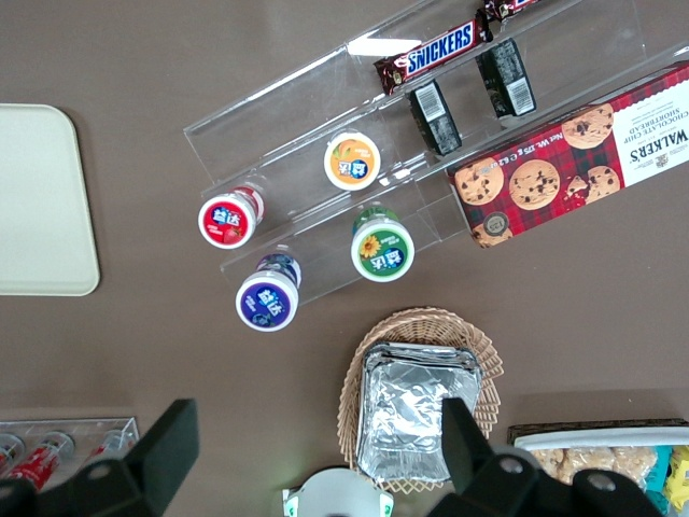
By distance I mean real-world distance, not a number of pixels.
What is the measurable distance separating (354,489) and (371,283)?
0.325m

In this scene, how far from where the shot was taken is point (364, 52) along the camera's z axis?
521 millimetres

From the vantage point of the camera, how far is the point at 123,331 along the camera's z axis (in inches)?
25.07

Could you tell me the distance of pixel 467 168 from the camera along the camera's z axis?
417 millimetres

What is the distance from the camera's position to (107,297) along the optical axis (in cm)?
62.1

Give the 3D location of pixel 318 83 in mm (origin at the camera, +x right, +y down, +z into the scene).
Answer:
(-41, -214, 532)

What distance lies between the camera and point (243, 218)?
1.345 feet

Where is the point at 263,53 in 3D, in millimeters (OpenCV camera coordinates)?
(-108, -248, 526)

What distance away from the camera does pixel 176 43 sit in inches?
20.53

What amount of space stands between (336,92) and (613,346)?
54.7cm

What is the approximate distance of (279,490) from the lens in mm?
712

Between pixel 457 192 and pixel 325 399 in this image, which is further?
pixel 325 399

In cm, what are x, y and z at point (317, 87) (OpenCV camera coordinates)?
(-4.2, -20.9, 53.3)

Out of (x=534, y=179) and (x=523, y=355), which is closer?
(x=534, y=179)

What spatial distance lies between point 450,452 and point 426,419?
48.3 cm

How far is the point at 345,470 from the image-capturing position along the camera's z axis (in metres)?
0.695

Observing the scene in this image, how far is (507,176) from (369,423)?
0.372 metres

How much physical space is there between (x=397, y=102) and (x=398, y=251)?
24.3 centimetres

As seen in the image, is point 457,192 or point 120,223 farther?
point 120,223

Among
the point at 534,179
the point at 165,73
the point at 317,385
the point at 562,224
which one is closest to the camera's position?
the point at 534,179

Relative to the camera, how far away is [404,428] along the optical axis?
581mm

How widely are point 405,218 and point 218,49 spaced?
1.010 ft

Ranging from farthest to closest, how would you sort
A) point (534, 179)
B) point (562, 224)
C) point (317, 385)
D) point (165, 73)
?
1. point (317, 385)
2. point (562, 224)
3. point (165, 73)
4. point (534, 179)
